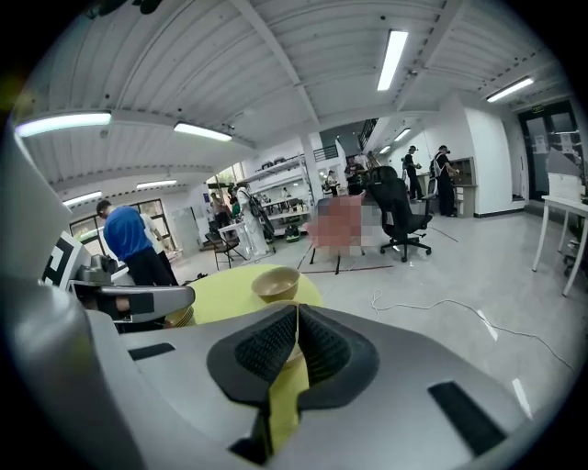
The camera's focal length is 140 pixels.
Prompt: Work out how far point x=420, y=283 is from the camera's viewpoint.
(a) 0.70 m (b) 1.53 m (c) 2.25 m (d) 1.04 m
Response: d

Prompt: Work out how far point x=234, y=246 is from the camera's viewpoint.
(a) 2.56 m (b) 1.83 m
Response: a

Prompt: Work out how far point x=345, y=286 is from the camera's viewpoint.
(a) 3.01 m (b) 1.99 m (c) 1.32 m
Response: c

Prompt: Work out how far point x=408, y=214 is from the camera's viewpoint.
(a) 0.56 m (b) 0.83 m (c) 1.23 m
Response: c

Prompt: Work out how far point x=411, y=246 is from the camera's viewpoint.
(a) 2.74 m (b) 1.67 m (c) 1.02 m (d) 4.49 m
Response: b

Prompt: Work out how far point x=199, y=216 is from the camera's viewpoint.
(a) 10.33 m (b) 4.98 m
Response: b

